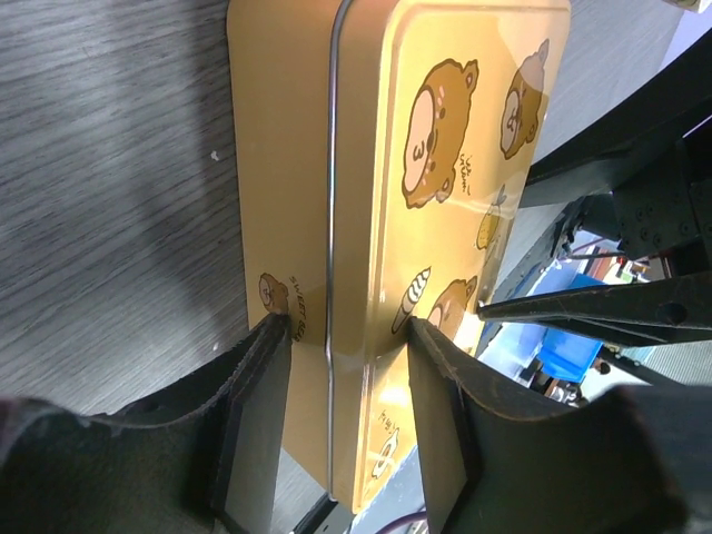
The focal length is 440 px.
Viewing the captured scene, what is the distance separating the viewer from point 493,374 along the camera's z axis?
92 mm

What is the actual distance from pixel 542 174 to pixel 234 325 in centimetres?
14.9

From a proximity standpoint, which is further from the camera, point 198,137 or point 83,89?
point 198,137

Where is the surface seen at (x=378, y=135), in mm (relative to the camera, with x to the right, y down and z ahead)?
(5, -28, 92)

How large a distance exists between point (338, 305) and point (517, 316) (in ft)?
0.358

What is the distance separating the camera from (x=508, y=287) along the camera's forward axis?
52.1 cm

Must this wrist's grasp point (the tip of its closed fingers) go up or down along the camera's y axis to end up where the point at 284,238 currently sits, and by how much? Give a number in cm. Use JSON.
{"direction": "up", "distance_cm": 2.7}

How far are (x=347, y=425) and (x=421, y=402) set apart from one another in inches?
1.47

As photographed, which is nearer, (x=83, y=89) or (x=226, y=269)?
(x=83, y=89)

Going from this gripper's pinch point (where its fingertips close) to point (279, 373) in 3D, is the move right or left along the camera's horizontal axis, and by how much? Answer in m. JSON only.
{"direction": "left", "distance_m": 0.019}

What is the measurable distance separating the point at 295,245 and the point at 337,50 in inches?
2.13

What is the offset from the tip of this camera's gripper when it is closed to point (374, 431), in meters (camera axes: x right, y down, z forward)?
(0.010, 0.039, 0.006)

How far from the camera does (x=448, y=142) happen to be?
11.8cm

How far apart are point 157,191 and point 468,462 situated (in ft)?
0.333

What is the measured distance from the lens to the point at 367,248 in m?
0.107

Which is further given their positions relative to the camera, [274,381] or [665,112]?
[665,112]

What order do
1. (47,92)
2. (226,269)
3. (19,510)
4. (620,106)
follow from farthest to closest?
(620,106)
(226,269)
(47,92)
(19,510)

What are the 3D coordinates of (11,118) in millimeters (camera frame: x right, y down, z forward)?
(-70, -30, 87)

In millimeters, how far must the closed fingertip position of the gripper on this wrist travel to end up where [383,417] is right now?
39

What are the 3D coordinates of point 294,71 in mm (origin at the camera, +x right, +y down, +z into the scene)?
(-14, -45, 100)

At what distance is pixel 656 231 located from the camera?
198 mm

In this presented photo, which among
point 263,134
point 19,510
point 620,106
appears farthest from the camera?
point 620,106

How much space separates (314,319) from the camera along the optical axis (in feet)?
0.437

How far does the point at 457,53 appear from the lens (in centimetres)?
10.3

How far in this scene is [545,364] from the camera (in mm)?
1071

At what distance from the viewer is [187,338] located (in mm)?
151
